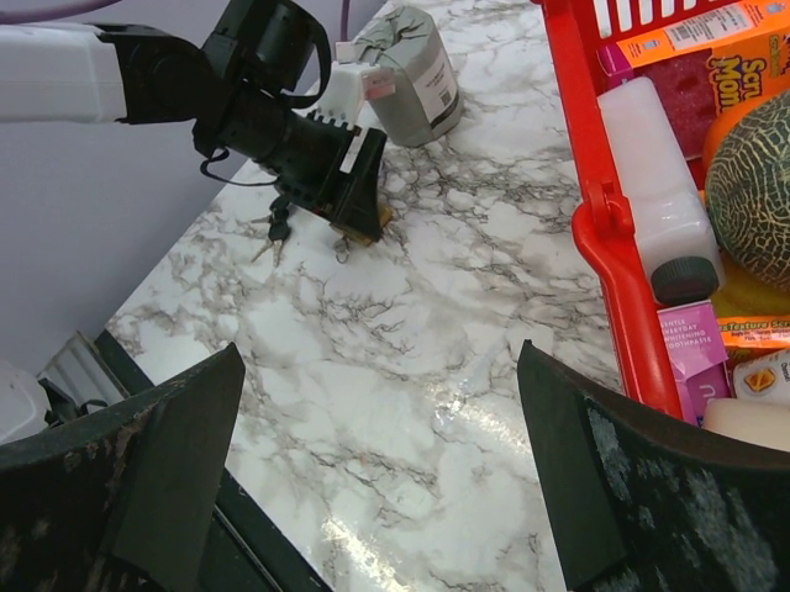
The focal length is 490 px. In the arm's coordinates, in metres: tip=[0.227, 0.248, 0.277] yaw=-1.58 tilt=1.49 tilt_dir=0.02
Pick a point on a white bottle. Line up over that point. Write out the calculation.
White bottle: at (675, 239)
Going straight down, the gripper lands at: (533, 517)
Gap right in the image ≈ 0.126 m
Gap up in the image ≈ 0.121 m
Image right, in the arm's axes = (cos(yaw), sin(yaw)) = (cos(-1.58), sin(-1.58)) = (-0.009, -1.000)
Image up, in the arm's axes = (-sin(yaw), cos(yaw)) = (1.000, -0.009)
Move = gap right * image right + gap up * image up = 0.126 * (-0.009, -1.000) + 0.121 * (1.000, -0.009) = (0.120, -0.127) m
Target = tip + move = (0.227, 0.248) + (0.120, -0.127) = (0.347, 0.121) m
Distance to move = sqrt(0.120^2 + (-0.127)^2) = 0.175 m
Lined up before moving (within 0.02 m)? 0.175 >= 0.02, so no
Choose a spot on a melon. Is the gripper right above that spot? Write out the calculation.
Melon: at (747, 184)
Going straight down, the gripper lands at: (533, 517)
Gap right in the image ≈ 0.161 m
Gap up in the image ≈ 0.124 m
Image right, in the arm's axes = (cos(yaw), sin(yaw)) = (cos(-1.58), sin(-1.58)) = (-0.009, -1.000)
Image up, in the arm's axes = (-sin(yaw), cos(yaw)) = (1.000, -0.009)
Move = gap right * image right + gap up * image up = 0.161 * (-0.009, -1.000) + 0.124 * (1.000, -0.009) = (0.123, -0.162) m
Target = tip + move = (0.227, 0.248) + (0.123, -0.162) = (0.350, 0.086) m
Distance to move = sqrt(0.123^2 + (-0.162)^2) = 0.203 m
Lined up (within 0.02 m)? 0.203 >= 0.02, so no
